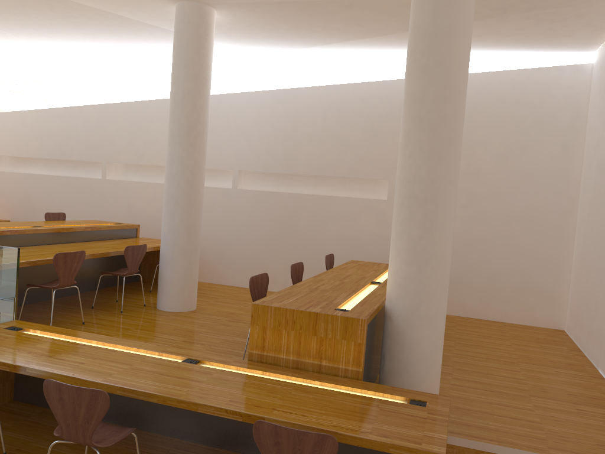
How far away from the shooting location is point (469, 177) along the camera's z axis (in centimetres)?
647

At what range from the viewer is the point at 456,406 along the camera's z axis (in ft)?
11.5

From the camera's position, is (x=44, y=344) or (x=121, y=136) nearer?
(x=44, y=344)

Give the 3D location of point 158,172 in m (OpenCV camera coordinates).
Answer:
(-2.21, -0.84, 8.02)

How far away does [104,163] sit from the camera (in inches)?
316

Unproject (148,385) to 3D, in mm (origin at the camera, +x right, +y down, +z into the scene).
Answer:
(-844, 863, 2861)

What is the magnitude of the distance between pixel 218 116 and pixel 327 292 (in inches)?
168

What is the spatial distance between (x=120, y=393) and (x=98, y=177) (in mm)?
6202

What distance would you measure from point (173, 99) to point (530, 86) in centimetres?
414

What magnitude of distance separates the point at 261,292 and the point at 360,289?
2.65 feet

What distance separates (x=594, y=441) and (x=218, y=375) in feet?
7.46

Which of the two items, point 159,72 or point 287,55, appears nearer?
point 287,55

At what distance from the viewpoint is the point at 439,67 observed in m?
3.44

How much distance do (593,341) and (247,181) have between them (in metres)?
4.74

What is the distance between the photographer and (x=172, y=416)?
11.7 ft

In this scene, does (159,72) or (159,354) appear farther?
(159,72)

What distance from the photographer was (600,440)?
3157 millimetres

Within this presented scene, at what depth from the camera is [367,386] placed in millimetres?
3099

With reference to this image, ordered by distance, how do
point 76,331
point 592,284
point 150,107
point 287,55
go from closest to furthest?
1. point 76,331
2. point 592,284
3. point 287,55
4. point 150,107

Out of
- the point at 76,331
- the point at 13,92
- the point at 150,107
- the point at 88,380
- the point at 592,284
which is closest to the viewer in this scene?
the point at 88,380

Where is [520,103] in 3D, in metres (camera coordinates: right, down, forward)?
(2.61, -1.48, 6.27)

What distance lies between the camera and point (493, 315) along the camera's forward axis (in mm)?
6433

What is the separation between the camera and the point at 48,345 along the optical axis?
341 centimetres
